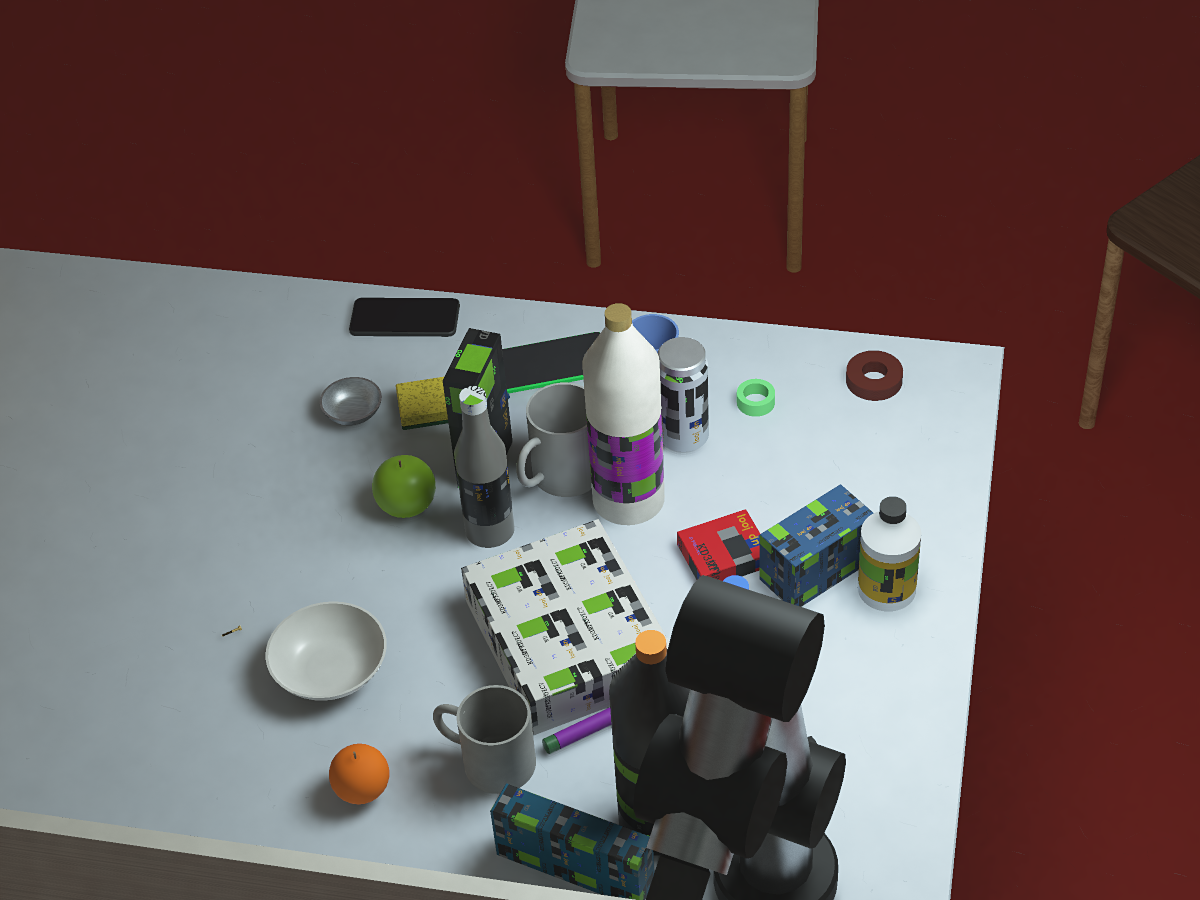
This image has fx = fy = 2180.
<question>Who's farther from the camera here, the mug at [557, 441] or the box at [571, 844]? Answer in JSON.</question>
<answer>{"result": "mug"}</answer>
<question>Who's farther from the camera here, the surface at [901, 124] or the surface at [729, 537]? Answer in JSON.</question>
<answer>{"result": "surface at [901, 124]"}</answer>
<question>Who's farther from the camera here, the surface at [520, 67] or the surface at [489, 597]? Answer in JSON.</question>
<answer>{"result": "surface at [520, 67]"}</answer>
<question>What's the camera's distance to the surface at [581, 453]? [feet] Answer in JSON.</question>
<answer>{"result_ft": 8.6}</answer>
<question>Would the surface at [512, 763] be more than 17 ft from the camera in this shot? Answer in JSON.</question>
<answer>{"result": false}</answer>
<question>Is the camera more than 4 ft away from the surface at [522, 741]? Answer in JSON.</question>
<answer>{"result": true}</answer>
